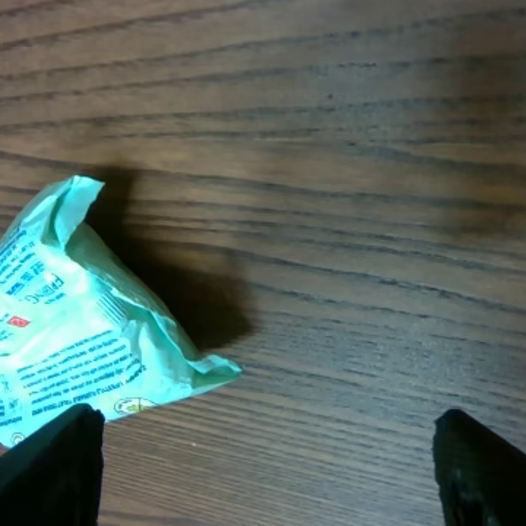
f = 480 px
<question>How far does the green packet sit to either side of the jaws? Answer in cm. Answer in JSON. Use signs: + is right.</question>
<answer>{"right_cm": -7.0}</answer>
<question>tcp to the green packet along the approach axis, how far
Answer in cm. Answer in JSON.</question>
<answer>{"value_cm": 4.6}</answer>
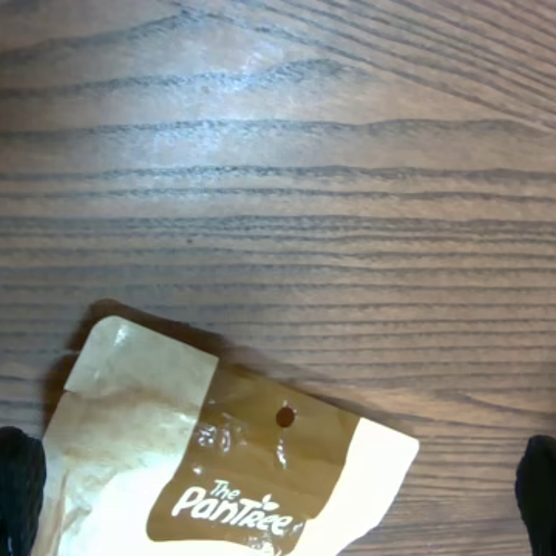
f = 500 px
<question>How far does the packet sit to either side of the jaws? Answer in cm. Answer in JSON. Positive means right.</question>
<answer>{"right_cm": -2.2}</answer>
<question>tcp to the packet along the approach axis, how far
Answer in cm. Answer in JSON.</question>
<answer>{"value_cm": 5.6}</answer>
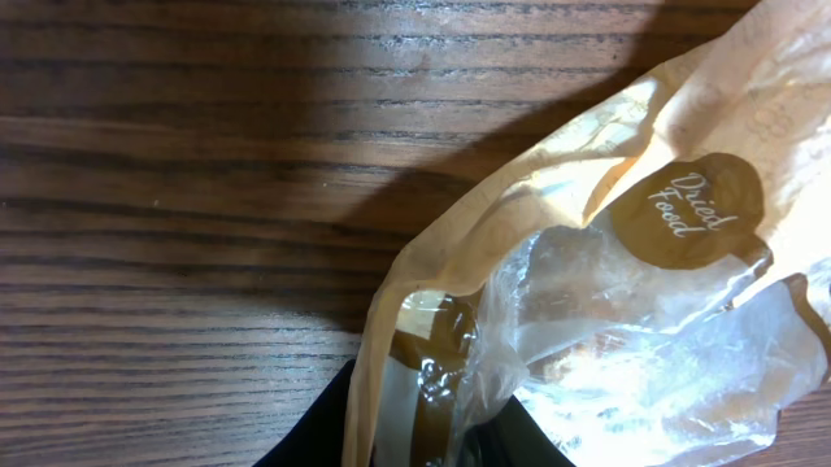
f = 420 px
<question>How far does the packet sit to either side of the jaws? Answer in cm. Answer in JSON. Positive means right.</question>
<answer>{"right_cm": 4.4}</answer>
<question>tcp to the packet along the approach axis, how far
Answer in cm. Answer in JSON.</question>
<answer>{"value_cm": 1.0}</answer>
